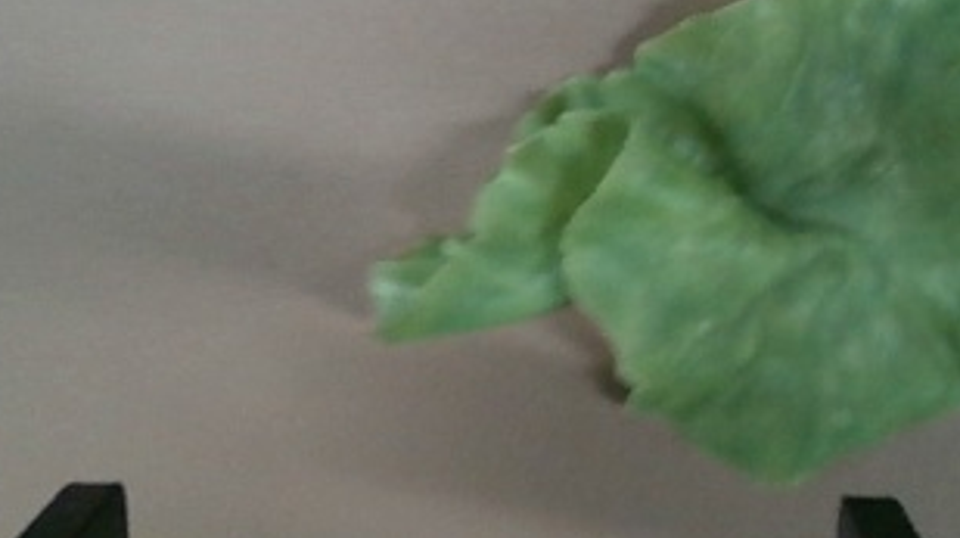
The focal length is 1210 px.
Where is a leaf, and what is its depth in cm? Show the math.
Location: (800, 213)
Edges: (659, 35), (833, 454)
Size in the image = √((833 - 659)² + (454 - 35)²) = 454 px
Physical size ≈ 9.8 cm
Depth = focal length × physical size / size in the image = 1210 × 9.8 / 454 = 26.1 cm
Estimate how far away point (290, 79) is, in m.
0.24
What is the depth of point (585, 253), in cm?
23.3
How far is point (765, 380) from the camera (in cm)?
24.9
